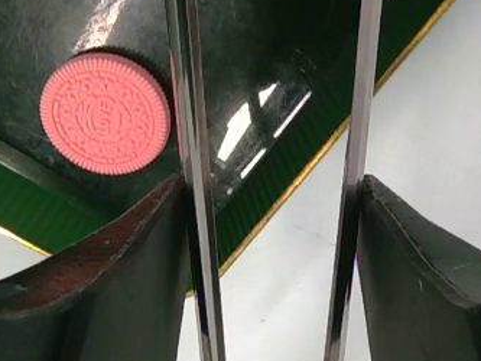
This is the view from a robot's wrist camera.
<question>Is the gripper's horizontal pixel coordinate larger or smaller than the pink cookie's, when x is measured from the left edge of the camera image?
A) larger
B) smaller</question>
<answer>A) larger</answer>
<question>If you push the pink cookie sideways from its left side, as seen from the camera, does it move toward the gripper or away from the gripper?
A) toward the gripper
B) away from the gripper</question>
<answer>A) toward the gripper</answer>
